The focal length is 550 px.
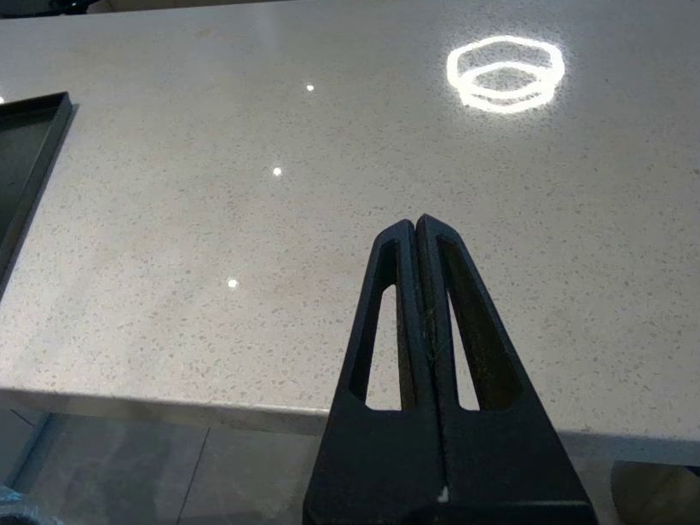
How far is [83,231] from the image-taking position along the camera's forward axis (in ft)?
1.608

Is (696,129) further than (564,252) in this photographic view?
Yes

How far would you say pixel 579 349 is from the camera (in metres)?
0.343

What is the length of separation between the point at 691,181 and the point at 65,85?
68.9 cm

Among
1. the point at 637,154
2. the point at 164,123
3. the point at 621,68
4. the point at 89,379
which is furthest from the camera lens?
the point at 164,123

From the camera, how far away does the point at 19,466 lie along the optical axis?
117.4 centimetres

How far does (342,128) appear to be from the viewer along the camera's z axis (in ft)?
1.758

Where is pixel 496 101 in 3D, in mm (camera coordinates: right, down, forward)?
(145, -158, 529)

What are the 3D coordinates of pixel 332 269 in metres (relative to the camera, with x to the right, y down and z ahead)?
(-0.012, 0.006, 0.416)

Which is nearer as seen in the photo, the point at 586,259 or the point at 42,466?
the point at 586,259

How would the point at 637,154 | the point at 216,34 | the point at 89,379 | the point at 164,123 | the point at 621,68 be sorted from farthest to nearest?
the point at 216,34, the point at 164,123, the point at 621,68, the point at 637,154, the point at 89,379

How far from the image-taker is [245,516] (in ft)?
3.610

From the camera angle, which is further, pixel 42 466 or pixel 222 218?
pixel 42 466

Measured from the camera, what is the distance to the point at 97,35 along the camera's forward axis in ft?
2.508

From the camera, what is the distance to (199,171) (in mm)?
523

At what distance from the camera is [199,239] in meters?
0.462

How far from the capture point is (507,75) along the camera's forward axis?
0.555 m

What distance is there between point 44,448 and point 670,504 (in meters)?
1.277

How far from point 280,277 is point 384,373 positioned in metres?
0.122

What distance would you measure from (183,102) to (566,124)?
40.4cm

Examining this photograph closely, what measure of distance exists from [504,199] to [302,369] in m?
0.213

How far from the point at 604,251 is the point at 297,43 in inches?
17.70

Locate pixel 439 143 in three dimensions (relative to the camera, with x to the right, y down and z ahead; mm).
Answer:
(83, -109, 498)
